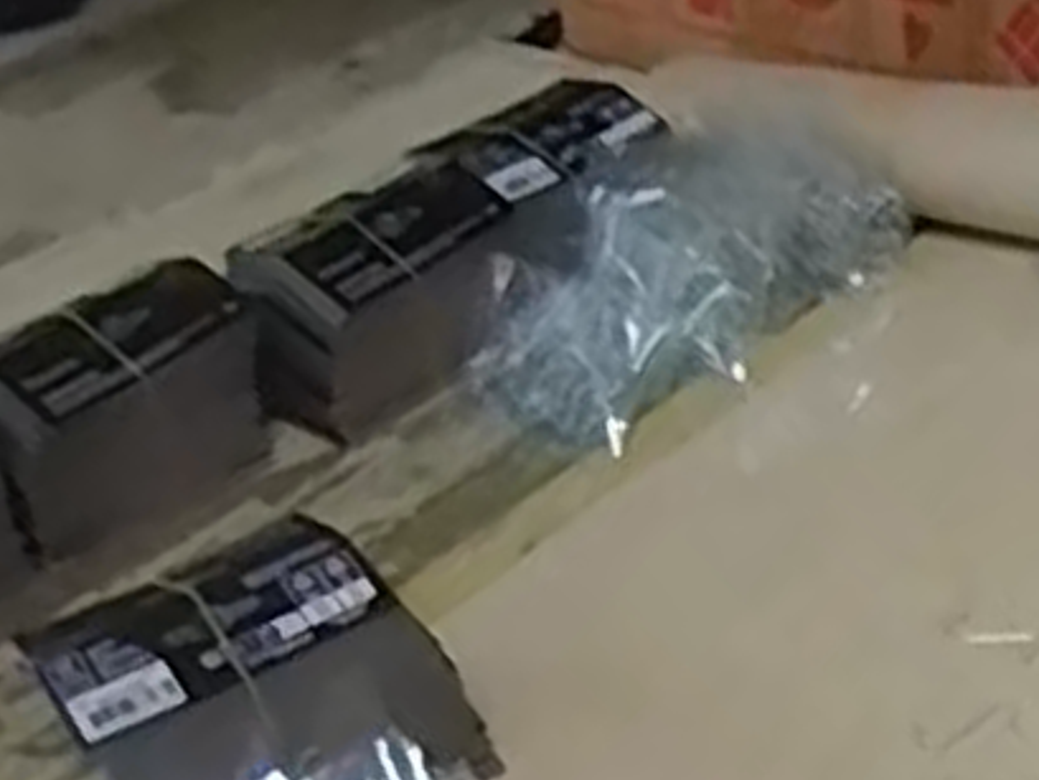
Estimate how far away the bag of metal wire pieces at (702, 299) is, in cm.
80.8
